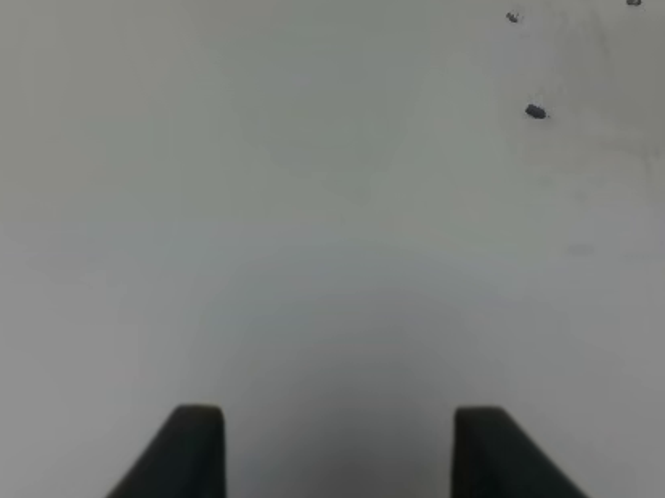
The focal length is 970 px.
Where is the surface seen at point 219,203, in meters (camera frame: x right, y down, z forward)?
(-0.047, -0.019, 0.402)

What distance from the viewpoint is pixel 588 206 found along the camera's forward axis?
1.359 ft

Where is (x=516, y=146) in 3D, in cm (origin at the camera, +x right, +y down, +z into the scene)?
(8.1, -4.5, 42.9)

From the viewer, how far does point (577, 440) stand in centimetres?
35.7

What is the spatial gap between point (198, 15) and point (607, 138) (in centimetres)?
19.9

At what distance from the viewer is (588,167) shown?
1.397ft

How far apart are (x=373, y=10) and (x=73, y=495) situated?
0.266m

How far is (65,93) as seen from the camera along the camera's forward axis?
0.429 m

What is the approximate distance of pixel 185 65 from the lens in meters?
0.444

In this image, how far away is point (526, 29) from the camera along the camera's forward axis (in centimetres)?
47.2

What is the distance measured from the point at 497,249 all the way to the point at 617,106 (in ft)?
0.335

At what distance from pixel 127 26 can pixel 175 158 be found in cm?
8.5

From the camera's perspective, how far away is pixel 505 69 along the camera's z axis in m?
0.456

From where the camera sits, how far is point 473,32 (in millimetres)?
468

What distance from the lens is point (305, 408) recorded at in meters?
0.356

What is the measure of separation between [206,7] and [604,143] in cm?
19.7

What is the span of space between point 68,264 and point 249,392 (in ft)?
0.293

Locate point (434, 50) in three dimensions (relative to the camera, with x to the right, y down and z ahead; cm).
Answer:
(4.8, -9.4, 46.0)
